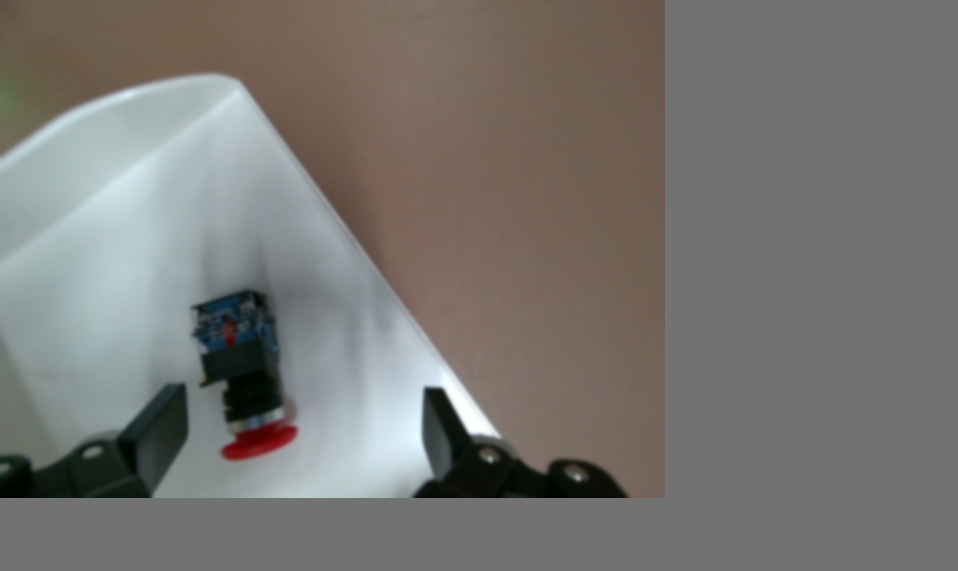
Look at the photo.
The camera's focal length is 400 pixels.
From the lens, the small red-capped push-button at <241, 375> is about 20 cm away.
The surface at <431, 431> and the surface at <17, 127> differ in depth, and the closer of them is the surface at <431, 431>.
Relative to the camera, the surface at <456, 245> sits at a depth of 36 cm.
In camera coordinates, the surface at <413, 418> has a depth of 21 cm.
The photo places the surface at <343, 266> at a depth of 23 cm.
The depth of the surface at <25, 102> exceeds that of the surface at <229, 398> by 24 cm.
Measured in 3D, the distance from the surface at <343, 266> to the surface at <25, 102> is 44 cm.
